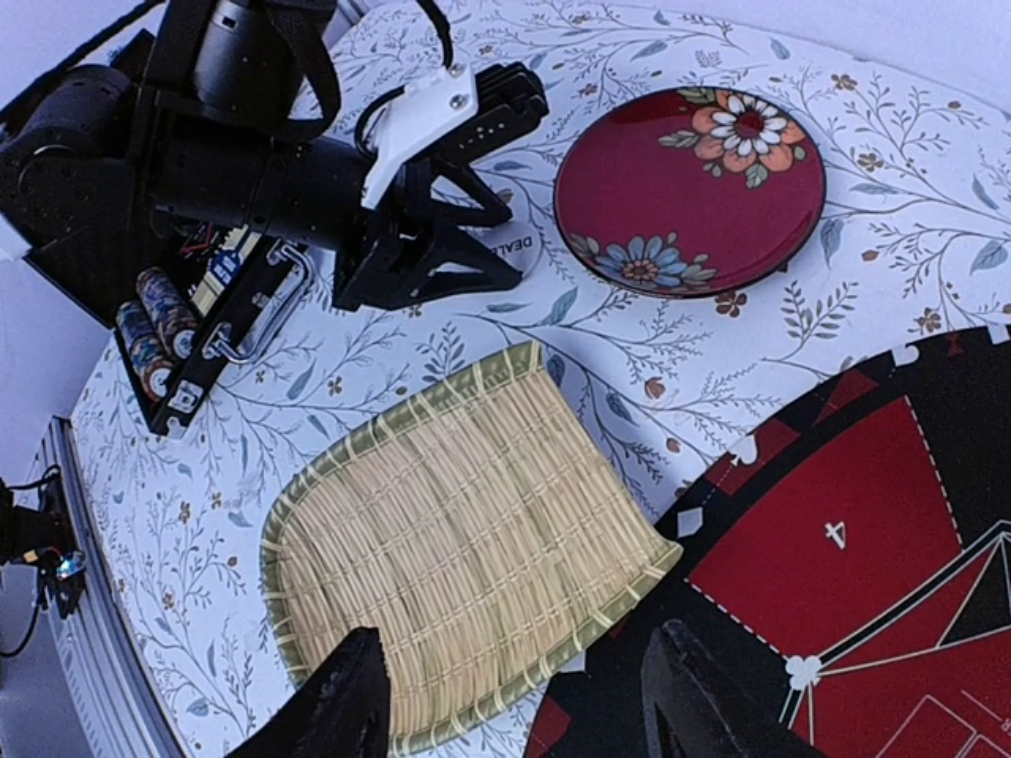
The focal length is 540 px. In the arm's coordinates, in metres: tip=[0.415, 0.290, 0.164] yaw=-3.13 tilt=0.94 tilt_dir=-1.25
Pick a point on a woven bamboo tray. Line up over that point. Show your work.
Woven bamboo tray: pixel (468, 528)
Going straight down, the gripper lands at: (647, 621)
Gap right in the image ≈ -0.084 m
Gap up in the image ≈ 0.051 m
Image right, in the arm's axes = (cos(yaw), sin(yaw)) = (cos(-3.13), sin(-3.13)) = (-1.000, -0.012)
Image up, in the arm's axes = (-sin(yaw), cos(yaw)) = (0.012, -1.000)
Move = gap right × image right + gap up × image up = -0.084 × (-1.000, -0.012) + 0.051 × (0.012, -1.000) = (0.085, -0.050) m
Target = tip + move = (0.415, 0.290) + (0.085, -0.050) = (0.500, 0.240) m
Length of the move = √(0.085² + (-0.050)²) = 0.099 m
Lined up before the move (within 0.02 m)? 0.099 ≥ 0.02, so no
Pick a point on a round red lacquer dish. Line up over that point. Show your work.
Round red lacquer dish: pixel (689, 193)
Going straight down, the gripper lands at: (647, 621)
Gap right in the image ≈ 0.056 m
Gap up in the image ≈ 0.221 m
Image right, in the arm's axes = (cos(yaw), sin(yaw)) = (cos(-3.13), sin(-3.13)) = (-1.000, -0.012)
Image up, in the arm's axes = (-sin(yaw), cos(yaw)) = (0.012, -1.000)
Move = gap right × image right + gap up × image up = 0.056 × (-1.000, -0.012) + 0.221 × (0.012, -1.000) = (-0.053, -0.222) m
Target = tip + move = (0.415, 0.290) + (-0.053, -0.222) = (0.362, 0.068) m
Length of the move = √((-0.053)² + (-0.222)²) = 0.228 m
Lined up before the move (within 0.02 m)? 0.228 ≥ 0.02, so no
